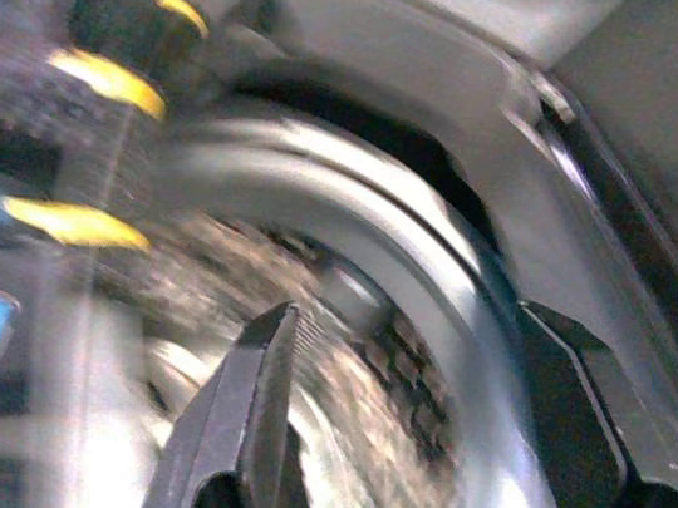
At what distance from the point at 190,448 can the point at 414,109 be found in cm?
38.6

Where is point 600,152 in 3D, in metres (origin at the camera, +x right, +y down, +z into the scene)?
(0.196, -0.076, 0.374)

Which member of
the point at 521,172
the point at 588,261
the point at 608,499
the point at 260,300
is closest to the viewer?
the point at 608,499

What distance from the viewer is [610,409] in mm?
72

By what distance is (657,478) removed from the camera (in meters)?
0.063

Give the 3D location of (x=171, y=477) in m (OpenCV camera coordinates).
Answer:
(-0.022, 0.030, 0.068)

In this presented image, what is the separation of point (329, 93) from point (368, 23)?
0.062 m

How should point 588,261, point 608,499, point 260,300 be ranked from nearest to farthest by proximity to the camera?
point 608,499
point 588,261
point 260,300

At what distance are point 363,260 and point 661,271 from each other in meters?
0.259

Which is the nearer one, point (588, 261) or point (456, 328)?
point (588, 261)

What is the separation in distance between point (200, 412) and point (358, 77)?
1.178ft

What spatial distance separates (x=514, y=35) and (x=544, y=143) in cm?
8.8

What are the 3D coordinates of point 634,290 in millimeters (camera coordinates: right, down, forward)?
(179, 22, 302)

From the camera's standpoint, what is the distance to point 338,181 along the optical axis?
458 millimetres

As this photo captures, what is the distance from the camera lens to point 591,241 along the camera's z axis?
34.0 centimetres

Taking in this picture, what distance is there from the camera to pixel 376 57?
1.263 feet

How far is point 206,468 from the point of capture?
2.67 inches

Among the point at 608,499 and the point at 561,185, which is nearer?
the point at 608,499

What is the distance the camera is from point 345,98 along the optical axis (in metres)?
0.412

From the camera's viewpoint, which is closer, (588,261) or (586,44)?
(588,261)

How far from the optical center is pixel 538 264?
1.276 ft

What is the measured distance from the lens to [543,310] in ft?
0.336

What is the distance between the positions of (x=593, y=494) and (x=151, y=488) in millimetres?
63
